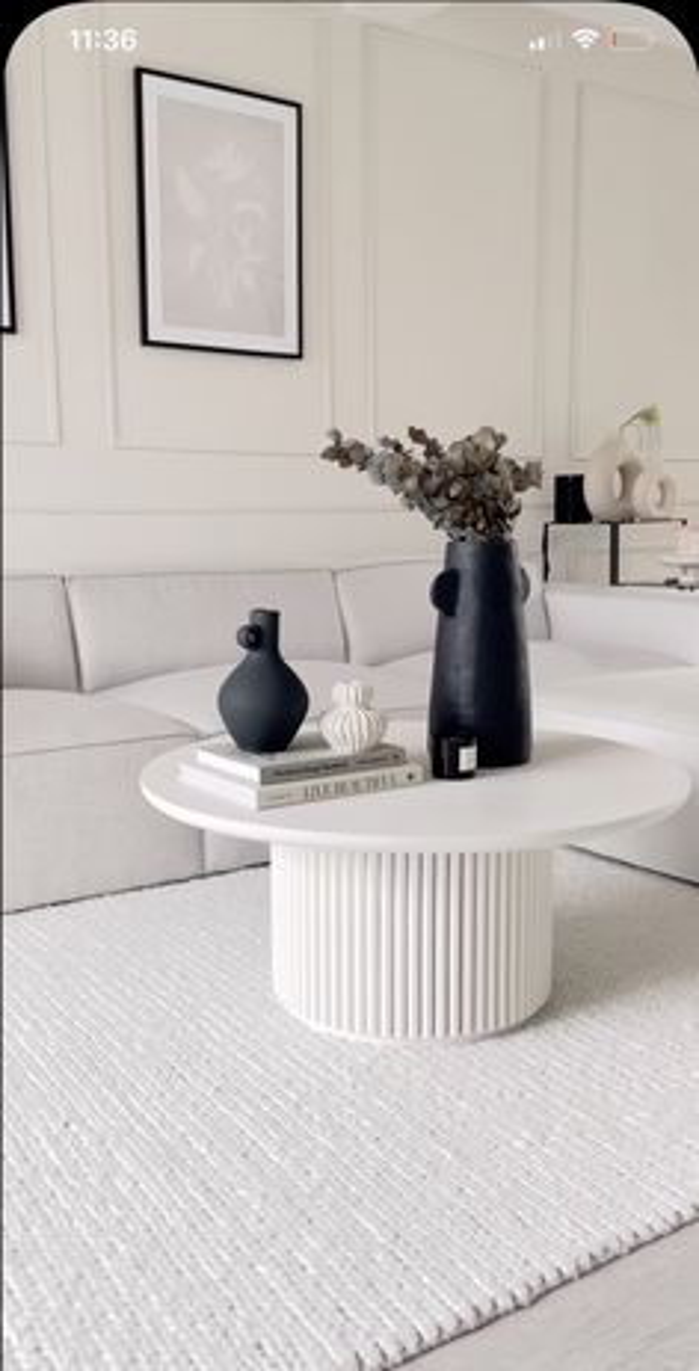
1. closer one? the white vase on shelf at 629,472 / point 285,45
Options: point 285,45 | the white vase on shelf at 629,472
point 285,45
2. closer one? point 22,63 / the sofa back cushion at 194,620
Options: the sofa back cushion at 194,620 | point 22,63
point 22,63
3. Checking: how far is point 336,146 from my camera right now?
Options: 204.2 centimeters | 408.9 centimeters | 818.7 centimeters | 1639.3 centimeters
408.9 centimeters
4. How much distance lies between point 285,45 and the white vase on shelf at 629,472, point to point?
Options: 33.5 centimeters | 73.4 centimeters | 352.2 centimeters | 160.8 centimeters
160.8 centimeters
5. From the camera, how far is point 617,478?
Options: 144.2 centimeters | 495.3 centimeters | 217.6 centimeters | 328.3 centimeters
495.3 centimeters
